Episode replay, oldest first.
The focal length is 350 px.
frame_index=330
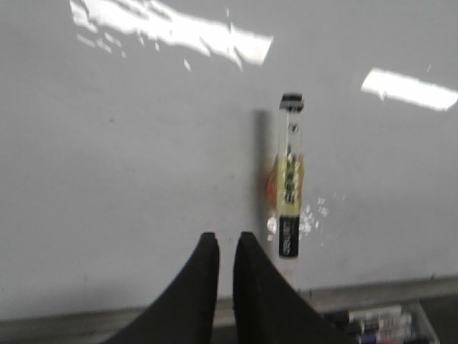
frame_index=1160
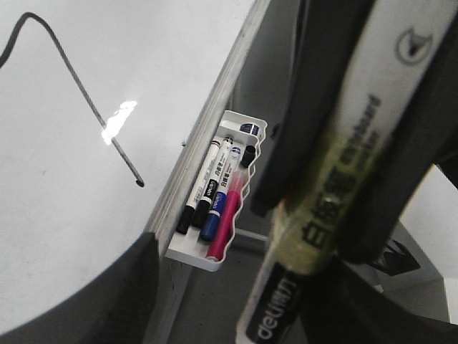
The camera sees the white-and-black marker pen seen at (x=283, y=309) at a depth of 99 mm.
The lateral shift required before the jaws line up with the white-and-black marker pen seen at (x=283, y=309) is 15 mm right.
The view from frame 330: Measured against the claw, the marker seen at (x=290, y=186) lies right.
